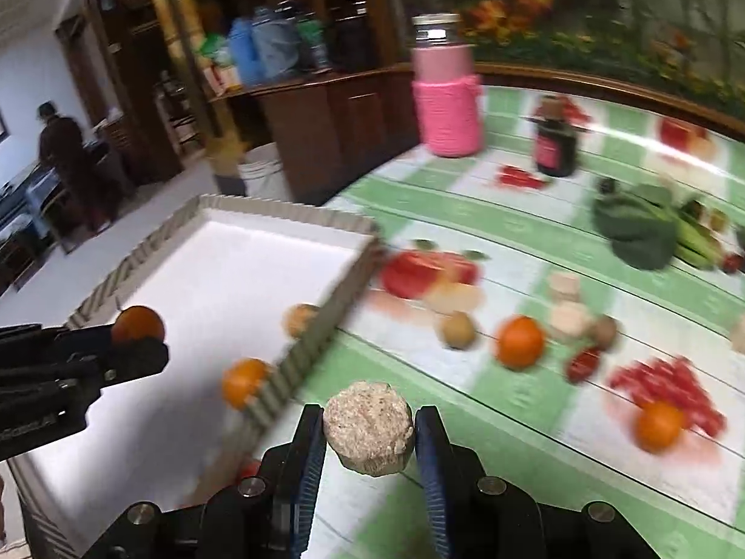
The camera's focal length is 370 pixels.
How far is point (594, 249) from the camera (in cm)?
27.3
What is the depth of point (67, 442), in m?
0.22
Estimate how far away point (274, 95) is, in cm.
135.4
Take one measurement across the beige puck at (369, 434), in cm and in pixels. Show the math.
Physical size: about 3.1 cm
Edge pixels: (369, 381), (369, 476)
Size in the image = 476 - 381 = 95 px
